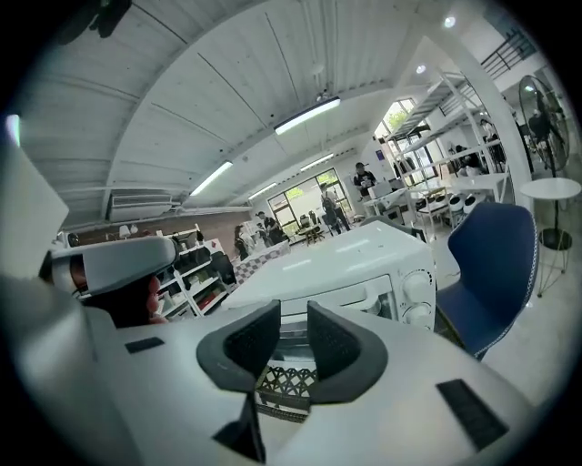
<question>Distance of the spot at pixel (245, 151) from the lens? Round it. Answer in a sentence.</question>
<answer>From where the picture was taken, the spot at pixel (245, 151) is about 240cm away.</answer>
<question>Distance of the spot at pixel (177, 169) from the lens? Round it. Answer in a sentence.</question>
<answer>From where the picture was taken, the spot at pixel (177, 169) is about 207cm away.</answer>
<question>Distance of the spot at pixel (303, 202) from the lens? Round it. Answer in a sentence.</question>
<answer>From where the picture was taken, the spot at pixel (303, 202) is about 487cm away.</answer>
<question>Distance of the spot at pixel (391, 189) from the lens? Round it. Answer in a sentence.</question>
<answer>From where the picture was taken, the spot at pixel (391, 189) is about 245cm away.</answer>
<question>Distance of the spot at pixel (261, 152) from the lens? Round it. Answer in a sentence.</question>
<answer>From where the picture was taken, the spot at pixel (261, 152) is about 306cm away.</answer>
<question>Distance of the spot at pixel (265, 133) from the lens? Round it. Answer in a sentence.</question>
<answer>From where the picture was taken, the spot at pixel (265, 133) is about 226cm away.</answer>
